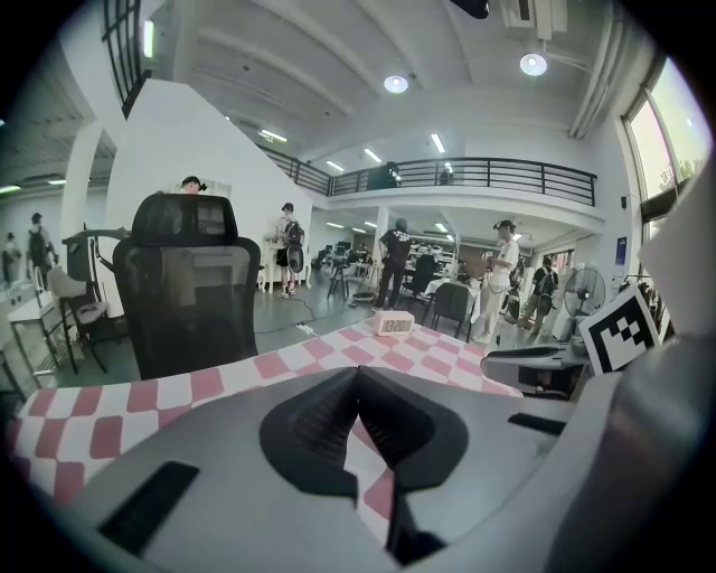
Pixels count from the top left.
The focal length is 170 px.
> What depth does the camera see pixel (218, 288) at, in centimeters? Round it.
Depth: 52 centimeters.
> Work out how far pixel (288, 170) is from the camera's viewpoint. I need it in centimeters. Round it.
Its depth is about 453 centimeters.
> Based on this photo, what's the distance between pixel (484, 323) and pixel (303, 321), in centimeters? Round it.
Straight line: 275 centimeters.
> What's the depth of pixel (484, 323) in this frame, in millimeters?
I'd estimate 2236 millimeters.
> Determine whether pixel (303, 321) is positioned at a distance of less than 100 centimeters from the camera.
Nope
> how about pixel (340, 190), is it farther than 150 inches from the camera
Yep
